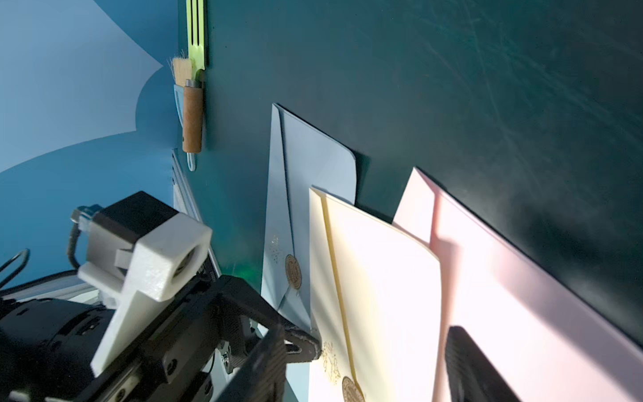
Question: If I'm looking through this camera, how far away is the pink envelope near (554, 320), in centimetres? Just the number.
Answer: 8.9

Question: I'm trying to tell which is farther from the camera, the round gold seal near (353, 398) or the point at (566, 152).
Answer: round gold seal near (353, 398)

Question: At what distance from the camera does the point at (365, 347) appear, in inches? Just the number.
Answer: 7.0

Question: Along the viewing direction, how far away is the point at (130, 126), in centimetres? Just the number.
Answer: 59.6

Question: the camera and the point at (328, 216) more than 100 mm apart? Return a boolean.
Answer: True

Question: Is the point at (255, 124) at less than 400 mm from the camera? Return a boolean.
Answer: True

